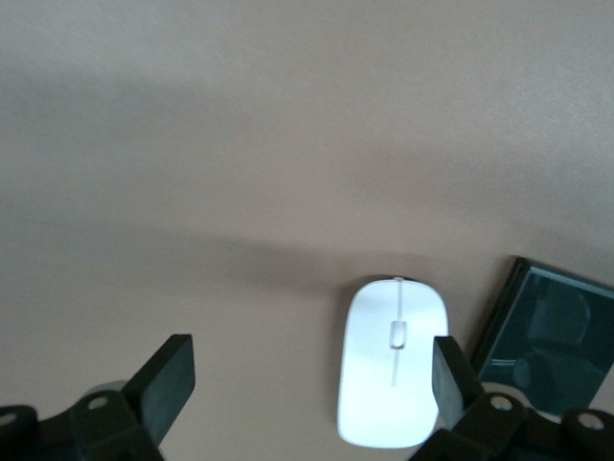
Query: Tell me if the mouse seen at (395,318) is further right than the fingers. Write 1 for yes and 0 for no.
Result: 1
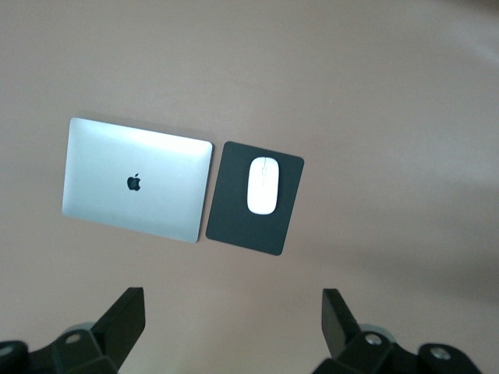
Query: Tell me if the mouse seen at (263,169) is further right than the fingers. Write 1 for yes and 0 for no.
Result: 1
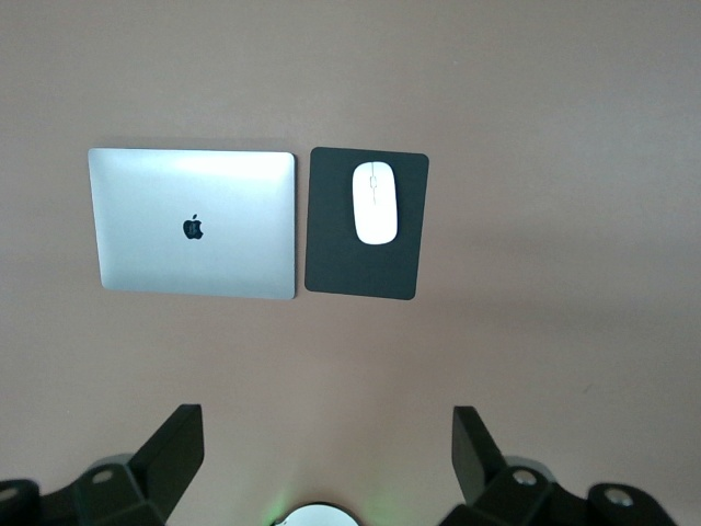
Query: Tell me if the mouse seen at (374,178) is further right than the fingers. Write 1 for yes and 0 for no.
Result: 1
